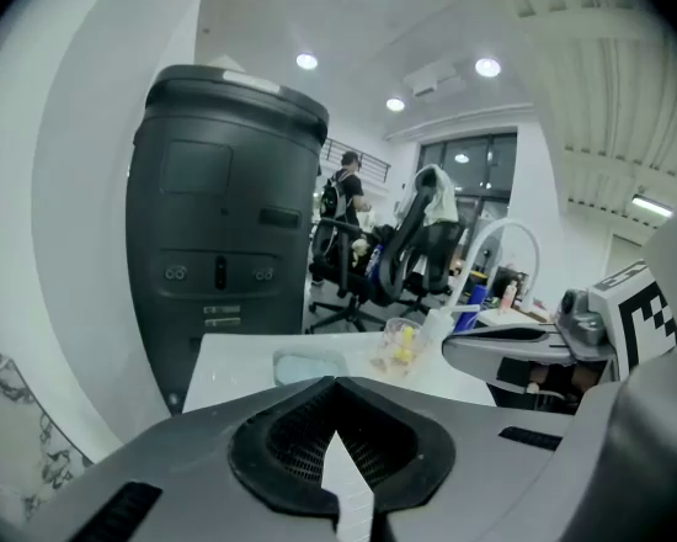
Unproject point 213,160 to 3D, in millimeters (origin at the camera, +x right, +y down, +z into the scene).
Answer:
(-283, -260, 349)

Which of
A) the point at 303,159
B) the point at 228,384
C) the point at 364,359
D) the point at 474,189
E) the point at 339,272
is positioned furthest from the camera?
the point at 474,189

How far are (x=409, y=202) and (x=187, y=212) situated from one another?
3.134 feet

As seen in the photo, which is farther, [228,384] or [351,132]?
[351,132]

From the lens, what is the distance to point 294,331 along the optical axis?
0.65 meters

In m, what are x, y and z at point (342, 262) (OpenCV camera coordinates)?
(0.024, -0.044, 1.016)

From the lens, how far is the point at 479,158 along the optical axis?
3.92 metres

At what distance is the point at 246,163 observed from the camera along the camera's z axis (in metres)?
0.39

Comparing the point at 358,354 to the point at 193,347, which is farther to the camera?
the point at 193,347

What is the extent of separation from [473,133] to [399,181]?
8.935 ft

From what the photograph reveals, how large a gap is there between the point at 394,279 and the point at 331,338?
81.3 cm

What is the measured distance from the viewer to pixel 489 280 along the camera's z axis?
3.28 m

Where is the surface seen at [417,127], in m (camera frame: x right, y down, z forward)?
(2.383, -4.323, 4.678)

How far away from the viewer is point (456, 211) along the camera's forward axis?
956 mm

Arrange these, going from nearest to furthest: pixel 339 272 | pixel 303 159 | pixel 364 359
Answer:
pixel 364 359 < pixel 303 159 < pixel 339 272

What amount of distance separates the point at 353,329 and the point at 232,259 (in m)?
1.06

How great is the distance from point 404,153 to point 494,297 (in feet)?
17.33

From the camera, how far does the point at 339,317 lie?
1.26 meters

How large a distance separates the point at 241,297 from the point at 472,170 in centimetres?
598.8

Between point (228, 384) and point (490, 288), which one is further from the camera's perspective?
point (490, 288)

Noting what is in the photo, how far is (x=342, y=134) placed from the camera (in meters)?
5.12

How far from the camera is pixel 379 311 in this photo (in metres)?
1.67

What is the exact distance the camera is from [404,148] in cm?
564.2
